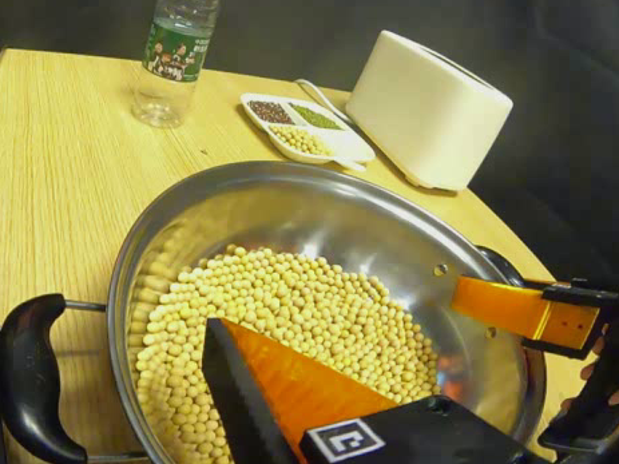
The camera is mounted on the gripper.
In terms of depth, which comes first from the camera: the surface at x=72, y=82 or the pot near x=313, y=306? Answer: the pot near x=313, y=306
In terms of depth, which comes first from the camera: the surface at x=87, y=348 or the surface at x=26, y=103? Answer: the surface at x=87, y=348
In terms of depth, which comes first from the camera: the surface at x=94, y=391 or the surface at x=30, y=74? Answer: the surface at x=94, y=391
